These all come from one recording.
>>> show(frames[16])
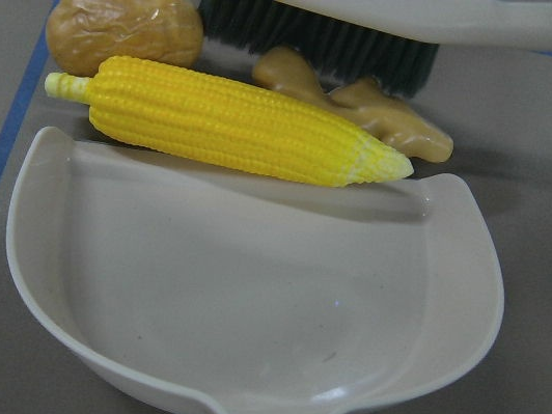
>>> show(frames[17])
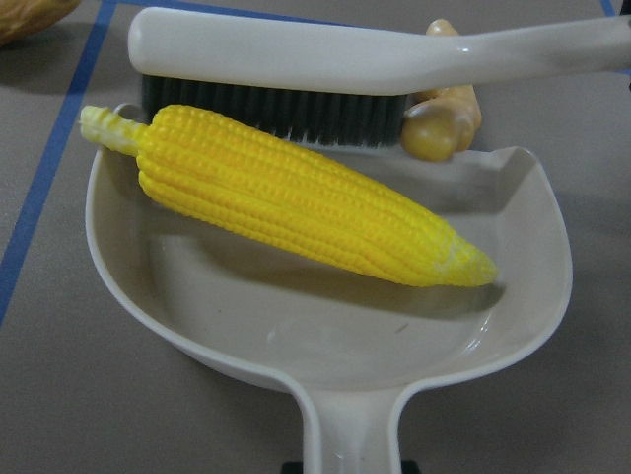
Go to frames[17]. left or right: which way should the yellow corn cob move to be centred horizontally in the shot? Right.
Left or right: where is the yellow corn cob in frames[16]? Left.
